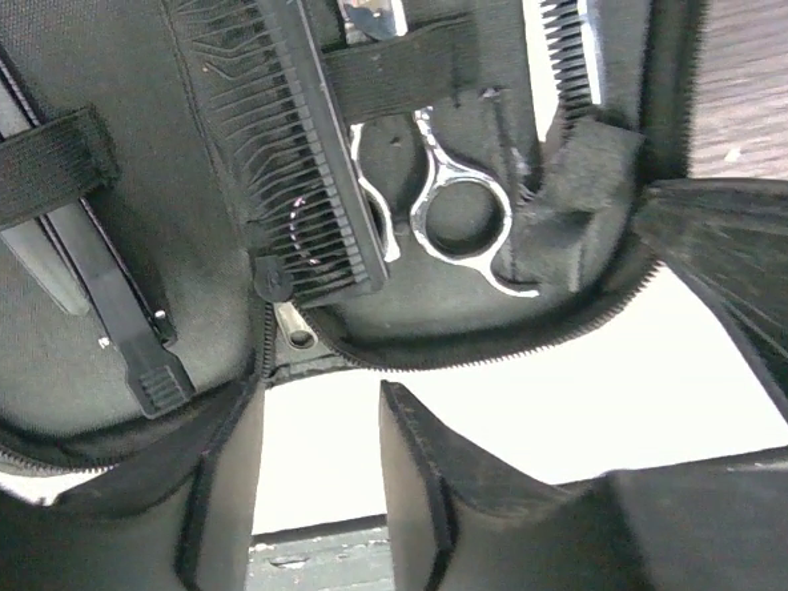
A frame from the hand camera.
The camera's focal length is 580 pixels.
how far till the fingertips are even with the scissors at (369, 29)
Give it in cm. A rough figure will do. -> The scissors at (369, 29): 4 centimeters.
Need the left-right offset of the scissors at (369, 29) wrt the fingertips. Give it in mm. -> 12 millimeters to the right or so.
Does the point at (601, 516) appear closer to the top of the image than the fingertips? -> No.
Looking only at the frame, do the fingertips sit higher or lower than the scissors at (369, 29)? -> In the frame, the fingertips appear lower than the scissors at (369, 29).
